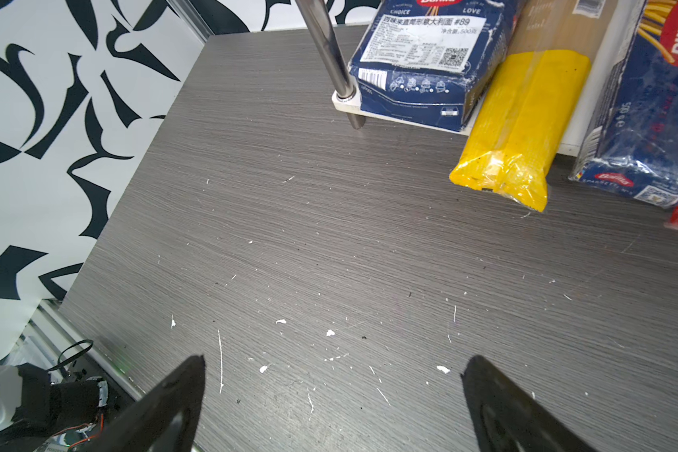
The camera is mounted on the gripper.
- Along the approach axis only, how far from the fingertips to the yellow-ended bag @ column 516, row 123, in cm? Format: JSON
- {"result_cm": 20.2}
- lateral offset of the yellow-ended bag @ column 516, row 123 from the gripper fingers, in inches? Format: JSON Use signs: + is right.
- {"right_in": 6.9}
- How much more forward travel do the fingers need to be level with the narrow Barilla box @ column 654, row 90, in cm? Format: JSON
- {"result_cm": 17.0}
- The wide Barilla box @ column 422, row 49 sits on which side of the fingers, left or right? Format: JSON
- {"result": "right"}
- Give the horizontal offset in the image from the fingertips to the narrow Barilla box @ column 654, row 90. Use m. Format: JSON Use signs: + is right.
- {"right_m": 0.258}
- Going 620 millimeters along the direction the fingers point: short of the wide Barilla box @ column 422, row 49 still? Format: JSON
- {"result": false}
